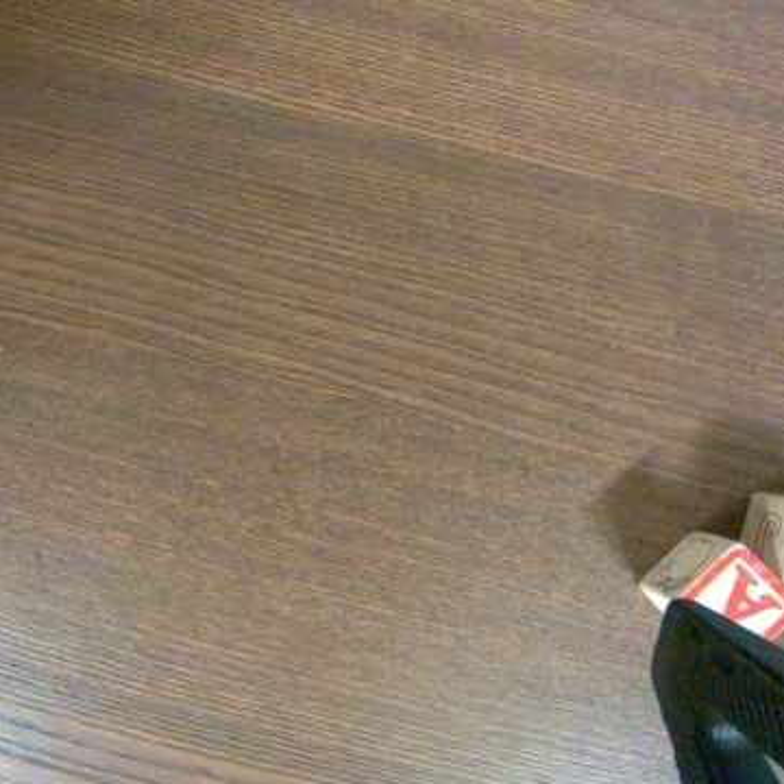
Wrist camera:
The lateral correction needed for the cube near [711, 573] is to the right.
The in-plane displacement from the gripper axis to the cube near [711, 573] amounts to 130 mm right and 81 mm down.
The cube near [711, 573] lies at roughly 229 mm from the camera.
